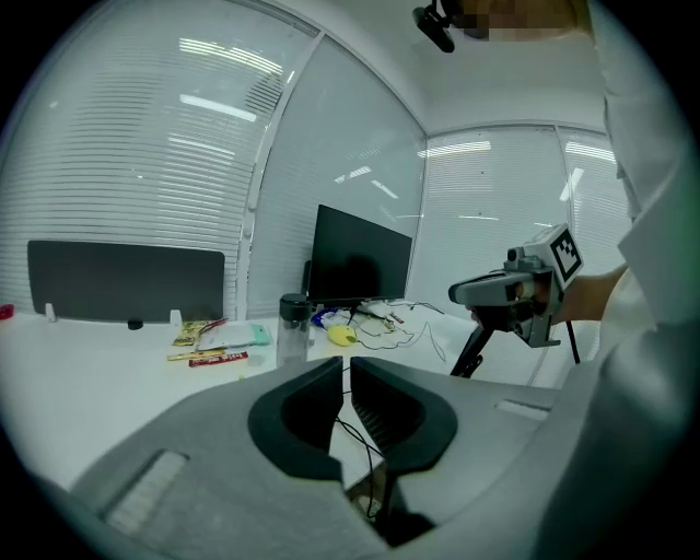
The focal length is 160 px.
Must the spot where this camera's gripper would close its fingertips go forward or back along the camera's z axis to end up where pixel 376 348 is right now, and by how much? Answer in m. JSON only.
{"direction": "forward", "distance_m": 0.445}

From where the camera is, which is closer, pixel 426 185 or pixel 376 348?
pixel 376 348

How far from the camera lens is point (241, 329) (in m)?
0.468

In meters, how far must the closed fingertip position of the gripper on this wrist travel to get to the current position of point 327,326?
0.521

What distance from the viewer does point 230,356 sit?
34.7 cm

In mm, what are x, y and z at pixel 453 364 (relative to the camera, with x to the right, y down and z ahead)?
(360, 305, 481)

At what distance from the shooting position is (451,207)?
3.846ft

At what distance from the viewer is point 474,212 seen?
1.046 meters

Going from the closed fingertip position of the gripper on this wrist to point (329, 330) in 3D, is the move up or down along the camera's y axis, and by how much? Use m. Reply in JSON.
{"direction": "down", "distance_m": 0.126}

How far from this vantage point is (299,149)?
0.588 meters

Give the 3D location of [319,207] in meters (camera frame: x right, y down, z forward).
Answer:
(-0.107, -0.251, 0.557)

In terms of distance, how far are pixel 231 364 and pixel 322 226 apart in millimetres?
506

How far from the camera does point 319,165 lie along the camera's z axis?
671mm

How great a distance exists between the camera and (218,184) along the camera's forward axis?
1.400 feet

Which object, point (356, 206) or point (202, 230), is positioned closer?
point (202, 230)

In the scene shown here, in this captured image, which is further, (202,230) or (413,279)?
(413,279)

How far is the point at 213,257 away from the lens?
44.2cm

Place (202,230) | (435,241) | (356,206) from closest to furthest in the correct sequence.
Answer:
1. (202,230)
2. (356,206)
3. (435,241)

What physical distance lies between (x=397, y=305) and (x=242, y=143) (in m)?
1.259

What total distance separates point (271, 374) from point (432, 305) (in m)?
1.405

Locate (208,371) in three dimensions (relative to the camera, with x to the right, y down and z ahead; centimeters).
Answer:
(-32.4, 21.5, 27.8)

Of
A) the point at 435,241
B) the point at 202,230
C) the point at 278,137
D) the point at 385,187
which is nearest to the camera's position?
the point at 202,230

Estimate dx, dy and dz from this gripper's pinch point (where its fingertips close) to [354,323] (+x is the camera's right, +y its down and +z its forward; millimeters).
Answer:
(14, 158, 635)

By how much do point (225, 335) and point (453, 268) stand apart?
1.415 metres

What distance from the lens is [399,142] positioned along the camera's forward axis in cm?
102.3

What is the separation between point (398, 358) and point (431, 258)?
1.038m

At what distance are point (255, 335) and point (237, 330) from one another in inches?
2.57
